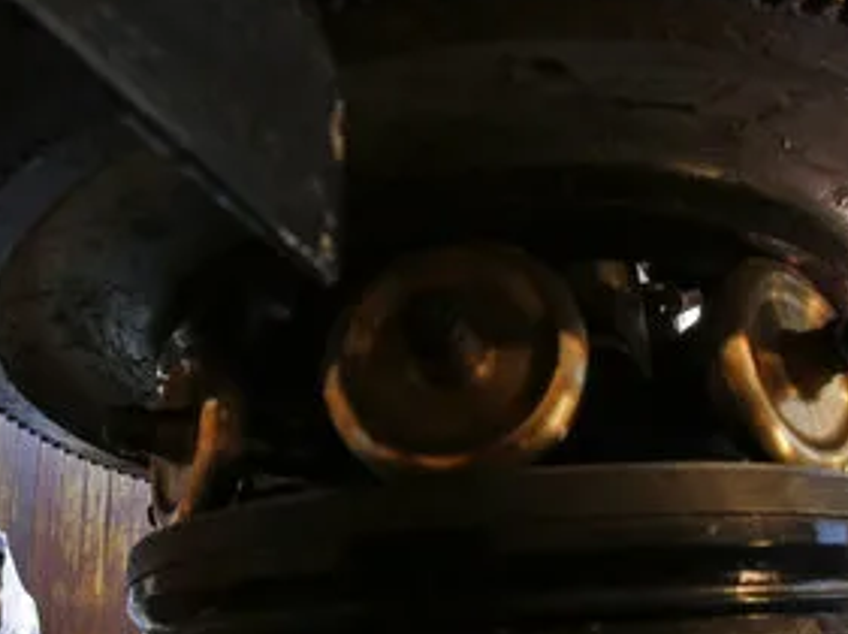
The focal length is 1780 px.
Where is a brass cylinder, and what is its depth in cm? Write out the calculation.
Location: (457, 363)
Edges: (327, 409), (577, 318)
Span in pixels = sqrt((577 - 327)^2 + (409 - 318)^2) = 266 px
True span: about 18.4 cm
Distance = focal length * true span / span in pixels = 1780 * 18.4 / 266 = 123.1 cm
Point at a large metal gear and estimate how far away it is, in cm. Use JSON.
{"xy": [565, 164], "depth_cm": 125.8}
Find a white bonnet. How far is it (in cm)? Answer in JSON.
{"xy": [13, 587], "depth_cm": 338.3}
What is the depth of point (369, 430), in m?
1.23
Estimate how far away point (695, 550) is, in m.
1.21
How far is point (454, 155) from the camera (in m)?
1.25
